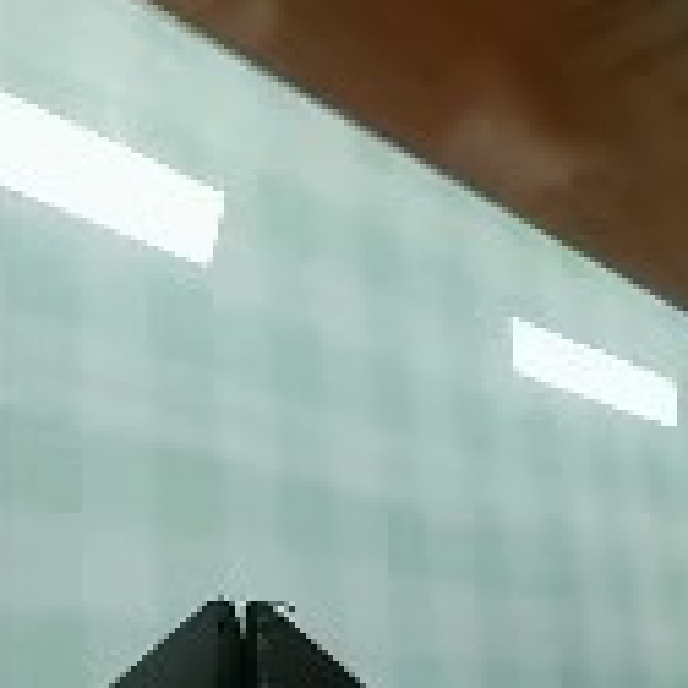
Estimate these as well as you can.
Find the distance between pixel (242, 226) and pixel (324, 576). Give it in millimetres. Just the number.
166
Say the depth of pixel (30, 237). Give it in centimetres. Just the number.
50.7
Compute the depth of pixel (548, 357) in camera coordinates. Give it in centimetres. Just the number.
81.9
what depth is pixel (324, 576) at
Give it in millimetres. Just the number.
587
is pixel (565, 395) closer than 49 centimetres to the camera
no
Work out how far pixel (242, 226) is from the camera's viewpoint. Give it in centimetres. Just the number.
61.6
